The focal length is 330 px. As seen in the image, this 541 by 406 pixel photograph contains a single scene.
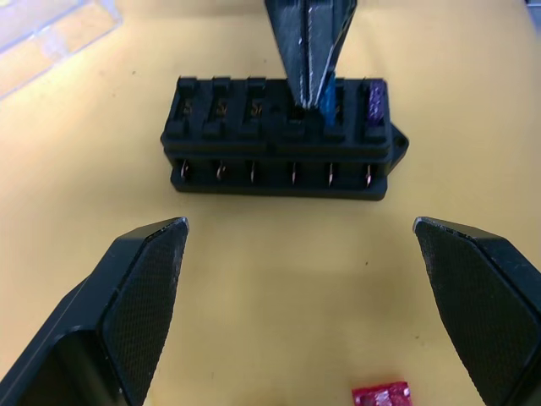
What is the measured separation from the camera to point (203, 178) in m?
0.143

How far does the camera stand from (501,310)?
0.212 feet

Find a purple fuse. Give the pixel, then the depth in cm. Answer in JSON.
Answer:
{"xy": [375, 101], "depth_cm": 12.5}

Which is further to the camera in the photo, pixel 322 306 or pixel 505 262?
pixel 322 306

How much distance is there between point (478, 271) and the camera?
72 millimetres

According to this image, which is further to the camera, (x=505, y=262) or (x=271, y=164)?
(x=271, y=164)

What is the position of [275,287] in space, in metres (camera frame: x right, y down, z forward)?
(0.002, 0.033, 0.125)

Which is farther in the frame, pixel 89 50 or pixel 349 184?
pixel 89 50

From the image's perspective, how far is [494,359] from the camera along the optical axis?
0.217ft

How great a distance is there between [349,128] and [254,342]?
3.32 inches

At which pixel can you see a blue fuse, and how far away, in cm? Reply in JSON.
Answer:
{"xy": [329, 97], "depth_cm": 12.5}

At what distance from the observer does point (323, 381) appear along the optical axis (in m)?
0.110

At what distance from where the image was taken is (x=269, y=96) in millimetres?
133

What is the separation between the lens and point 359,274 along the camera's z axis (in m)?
0.124

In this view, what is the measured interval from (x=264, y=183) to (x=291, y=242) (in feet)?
0.088

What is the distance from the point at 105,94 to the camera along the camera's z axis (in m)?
0.179

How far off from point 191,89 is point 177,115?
0.012 m

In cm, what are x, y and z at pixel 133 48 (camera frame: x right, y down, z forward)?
(-8.1, -8.8, 19.2)

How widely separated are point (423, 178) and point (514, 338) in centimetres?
9.0
